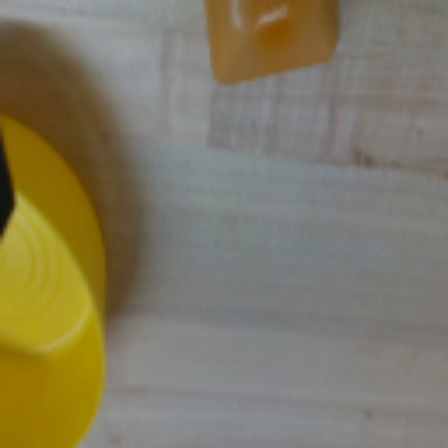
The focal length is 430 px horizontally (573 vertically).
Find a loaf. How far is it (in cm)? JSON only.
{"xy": [271, 36], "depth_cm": 14.4}
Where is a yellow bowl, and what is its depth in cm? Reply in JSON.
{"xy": [43, 281], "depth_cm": 20.6}
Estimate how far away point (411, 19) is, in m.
0.16
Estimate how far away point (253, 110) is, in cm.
17.4
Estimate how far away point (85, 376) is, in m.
0.20
